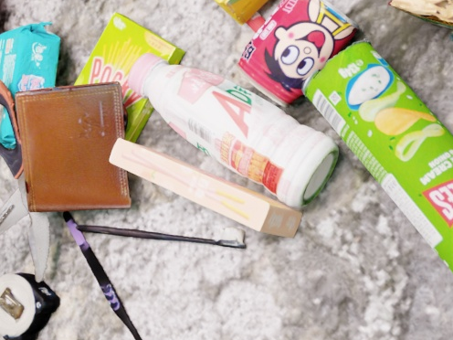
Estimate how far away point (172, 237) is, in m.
0.79
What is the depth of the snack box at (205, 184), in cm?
74.1
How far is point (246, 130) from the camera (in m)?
0.71
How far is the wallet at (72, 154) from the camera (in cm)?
78.5
